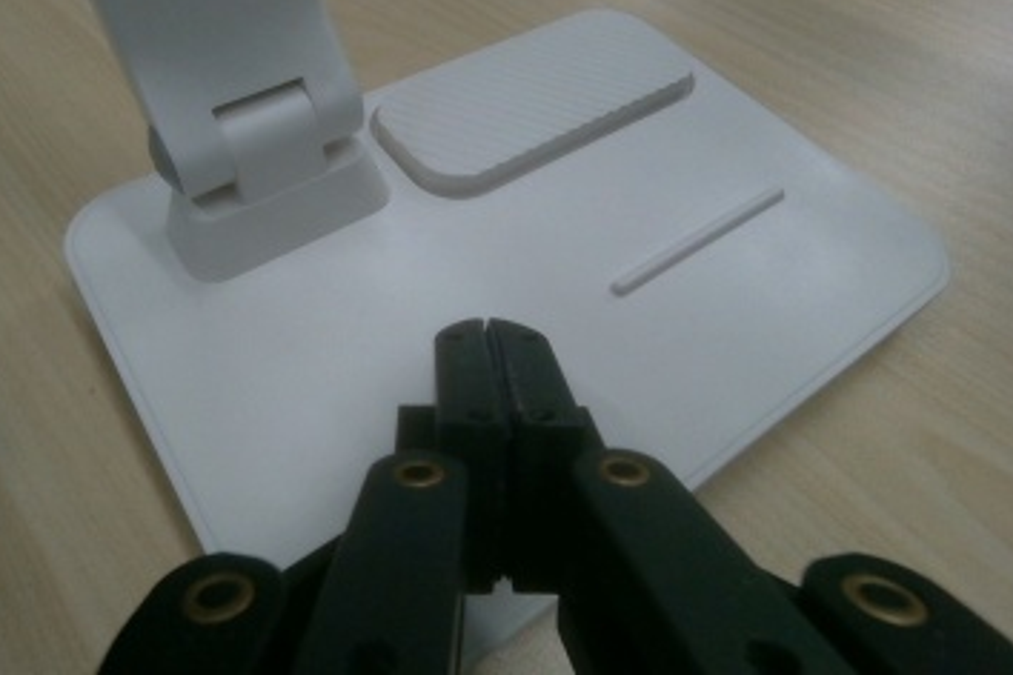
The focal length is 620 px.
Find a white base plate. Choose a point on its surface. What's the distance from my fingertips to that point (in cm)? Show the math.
Where the fingertips would meet: at (477, 368), depth ~ 11.2 cm
White base plate: at (276, 358), depth ~ 11.9 cm
Forward = object depth - fingertip depth = 11.9 - 11.2 = 0.7 cm
Right of the fingertips ~ -3.8 cm
Down from the fingertips ~ -0.1 cm
Distance = sqrt(forward**2 + right**2 + down**2) = sqrt(0.7**2 + (-3.8)**2 + (-0.1)**2) = 3.9 cm
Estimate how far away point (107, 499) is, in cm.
11.8
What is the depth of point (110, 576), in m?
0.111
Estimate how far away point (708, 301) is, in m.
0.130
